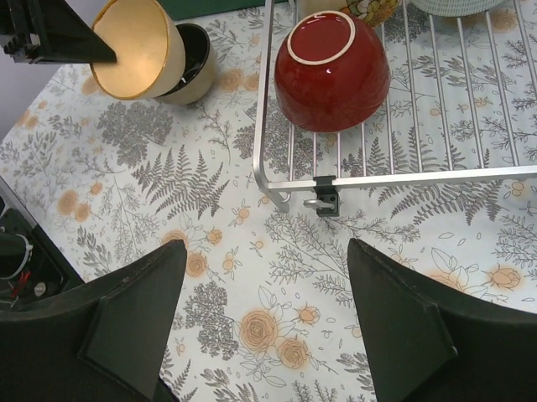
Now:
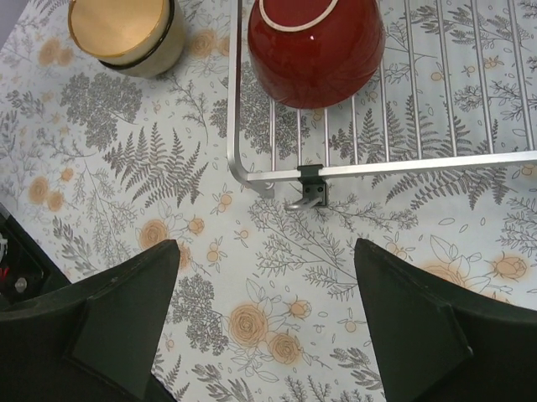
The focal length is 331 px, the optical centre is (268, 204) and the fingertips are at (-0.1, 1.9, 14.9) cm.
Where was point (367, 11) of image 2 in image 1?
[376, 55]
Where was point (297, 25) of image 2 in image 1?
[318, 60]
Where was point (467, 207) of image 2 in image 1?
[464, 223]
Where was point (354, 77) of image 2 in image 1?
[363, 107]
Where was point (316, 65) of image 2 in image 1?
[332, 95]
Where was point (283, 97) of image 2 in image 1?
[302, 122]
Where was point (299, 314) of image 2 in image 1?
[308, 320]
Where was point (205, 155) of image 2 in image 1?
[227, 174]
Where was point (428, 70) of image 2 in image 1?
[427, 107]
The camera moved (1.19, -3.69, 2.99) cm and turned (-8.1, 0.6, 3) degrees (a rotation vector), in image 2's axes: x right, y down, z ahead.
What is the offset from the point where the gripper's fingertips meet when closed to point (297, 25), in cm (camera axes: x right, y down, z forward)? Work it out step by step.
Same point in image 1: (318, 60)
Lens distortion: small
With the camera's turn undone = (318, 60) rotated by (8.1, -0.6, -3) degrees = (309, -2)
Parallax in y = -2 − 25 = -27 px
Pixels from centre = -2 − 204 = -206 px
Depth = (focal length × move down − pixels from centre × move ahead) / parallax = (331 × (-3.69) − (-206) × 2.99) / (-27) = (-1221.39 − (-615.94)) / (-27) = -605.45 / (-27) = 22.4 cm
Right of the camera ≈ 2.0 cm
Down from the camera ≈ -12.3 cm
Offset = (right, down, depth) − fingertips = (2.0, -12.3, 22.4) − (-0.1, 1.9, 14.9) = (2.1, -14.2, 7.5) cm
Between the fingers? no
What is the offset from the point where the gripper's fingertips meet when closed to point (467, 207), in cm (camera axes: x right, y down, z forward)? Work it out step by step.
Same point in image 1: (464, 223)
Lens distortion: small
With the camera's turn undone = (464, 223) rotated by (8.1, -0.6, -3) degrees = (460, 166)
Parallax in y = 166 − 207 = -41 px
Pixels from centre = 166 − 204 = -38 px
Depth = (focal length × move down − pixels from centre × move ahead) / parallax = (331 × (-3.69) − (-38) × 2.99) / (-41) = (-1221.39 − (-113.62)) / (-41) = -1107.77 / (-41) = 27.0 cm
Right of the camera ≈ 16.4 cm
Down from the camera ≈ 0.2 cm
Offset = (right, down, depth) − fingertips = (16.4, 0.2, 27.0) − (-0.1, 1.9, 14.9) = (16.5, -1.7, 12.1) cm
Between the fingers? no
